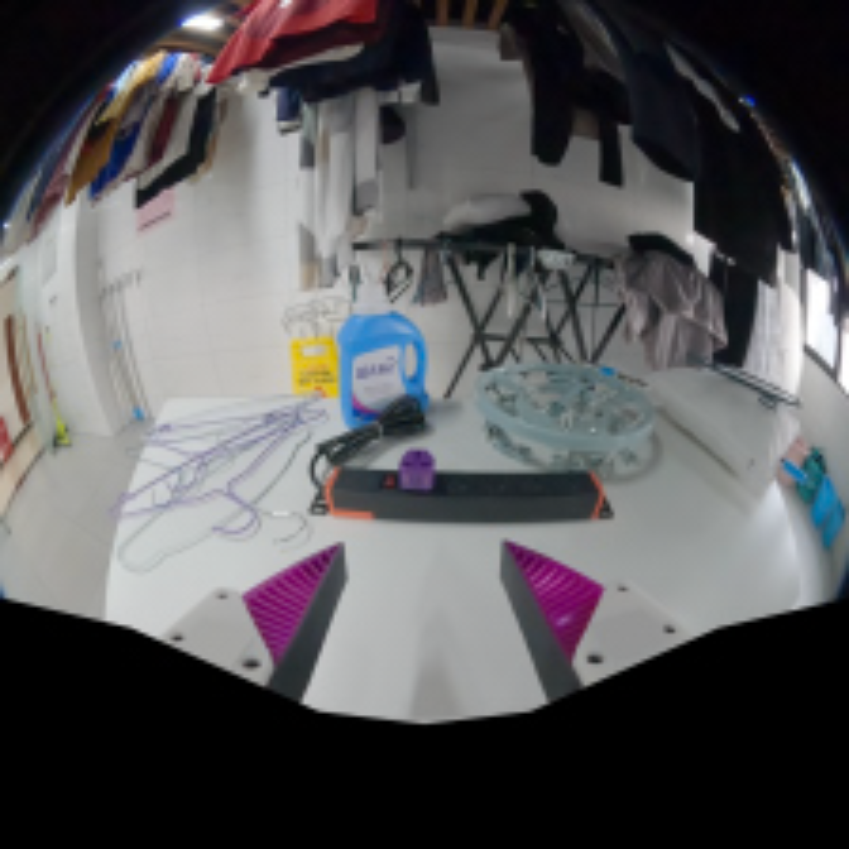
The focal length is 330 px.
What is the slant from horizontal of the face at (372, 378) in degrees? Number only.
88

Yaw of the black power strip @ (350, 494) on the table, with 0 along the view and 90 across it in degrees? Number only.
87

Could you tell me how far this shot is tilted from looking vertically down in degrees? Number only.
60

